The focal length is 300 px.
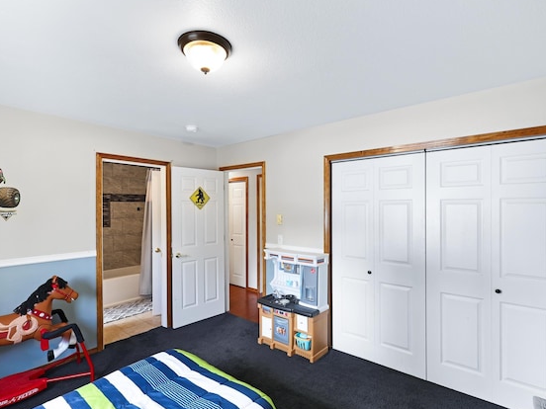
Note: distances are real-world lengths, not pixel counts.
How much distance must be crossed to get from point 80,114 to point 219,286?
8.94 feet

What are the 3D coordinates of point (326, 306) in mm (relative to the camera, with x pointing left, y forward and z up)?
(-580, 3167, -1098)

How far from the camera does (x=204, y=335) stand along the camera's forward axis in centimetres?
358

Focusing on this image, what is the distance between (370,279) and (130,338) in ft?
9.31

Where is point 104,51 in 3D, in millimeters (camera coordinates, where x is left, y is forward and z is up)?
(983, 1744, 892)

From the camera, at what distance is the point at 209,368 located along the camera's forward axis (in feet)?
6.17

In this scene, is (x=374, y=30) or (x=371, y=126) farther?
(x=371, y=126)

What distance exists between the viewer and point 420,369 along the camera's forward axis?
2.63m

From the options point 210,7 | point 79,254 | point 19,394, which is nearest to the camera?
point 210,7

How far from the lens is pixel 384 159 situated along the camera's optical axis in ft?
9.35

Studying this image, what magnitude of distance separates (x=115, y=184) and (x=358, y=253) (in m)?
4.41

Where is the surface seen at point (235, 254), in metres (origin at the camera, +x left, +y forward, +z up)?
(0.71, 5.74, -0.97)

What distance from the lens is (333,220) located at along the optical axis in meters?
3.22

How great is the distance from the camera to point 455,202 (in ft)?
8.08

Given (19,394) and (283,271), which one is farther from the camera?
(283,271)

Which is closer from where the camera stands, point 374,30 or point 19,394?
point 374,30

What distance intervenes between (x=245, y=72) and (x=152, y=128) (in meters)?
1.83

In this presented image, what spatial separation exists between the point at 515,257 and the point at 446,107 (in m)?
1.31

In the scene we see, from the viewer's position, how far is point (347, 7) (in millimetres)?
1347

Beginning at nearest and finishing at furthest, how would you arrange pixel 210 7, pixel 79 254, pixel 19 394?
1. pixel 210 7
2. pixel 19 394
3. pixel 79 254

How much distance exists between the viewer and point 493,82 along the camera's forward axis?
2.15 meters

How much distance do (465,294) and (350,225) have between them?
45.2 inches

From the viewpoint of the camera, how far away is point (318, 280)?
3122 mm
